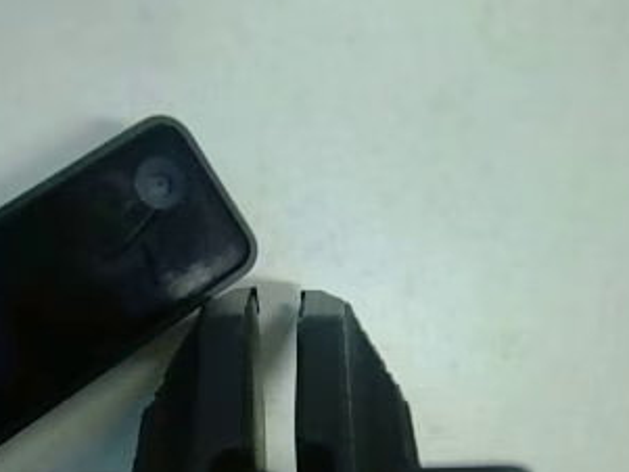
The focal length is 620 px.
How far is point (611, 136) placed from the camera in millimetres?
139

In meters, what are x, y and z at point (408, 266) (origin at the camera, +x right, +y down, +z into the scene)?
(0.018, 0.006, 0.123)

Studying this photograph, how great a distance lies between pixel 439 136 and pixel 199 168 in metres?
0.048

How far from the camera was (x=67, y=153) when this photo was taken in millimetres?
102

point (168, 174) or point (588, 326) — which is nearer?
point (168, 174)

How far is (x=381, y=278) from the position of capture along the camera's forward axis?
0.121 m

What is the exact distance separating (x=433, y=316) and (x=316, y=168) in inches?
1.48

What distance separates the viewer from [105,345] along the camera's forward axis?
0.321 feet

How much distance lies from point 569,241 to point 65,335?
0.103 m

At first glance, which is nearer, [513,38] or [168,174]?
[168,174]

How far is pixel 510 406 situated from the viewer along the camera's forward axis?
0.131 m

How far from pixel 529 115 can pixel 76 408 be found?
0.103 m

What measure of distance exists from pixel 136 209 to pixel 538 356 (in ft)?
0.290

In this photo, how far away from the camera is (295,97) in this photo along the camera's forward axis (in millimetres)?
115

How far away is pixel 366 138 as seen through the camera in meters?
0.120

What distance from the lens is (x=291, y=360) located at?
114mm

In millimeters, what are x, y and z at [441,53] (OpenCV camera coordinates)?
(24, -34, 125)

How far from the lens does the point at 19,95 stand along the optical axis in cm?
9.9

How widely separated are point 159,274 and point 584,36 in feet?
0.322

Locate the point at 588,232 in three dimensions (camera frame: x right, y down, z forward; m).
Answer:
(0.058, 0.000, 0.137)
